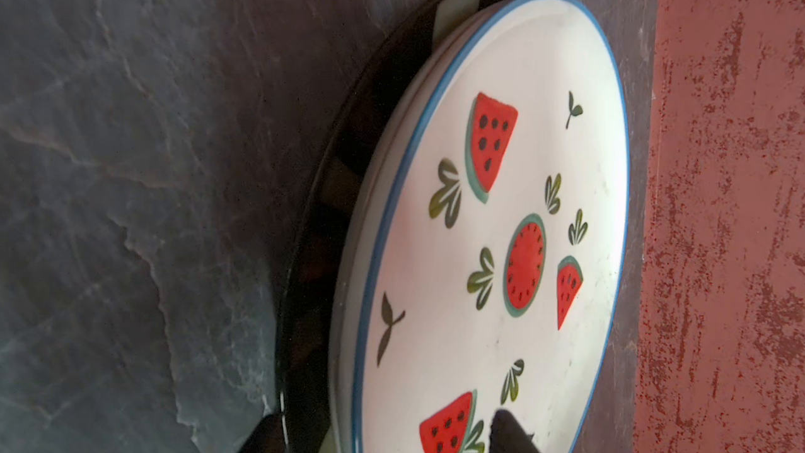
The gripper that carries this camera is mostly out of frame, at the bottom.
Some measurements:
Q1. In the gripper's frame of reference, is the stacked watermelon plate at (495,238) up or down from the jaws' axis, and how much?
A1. The stacked watermelon plate at (495,238) is 0.2 cm up.

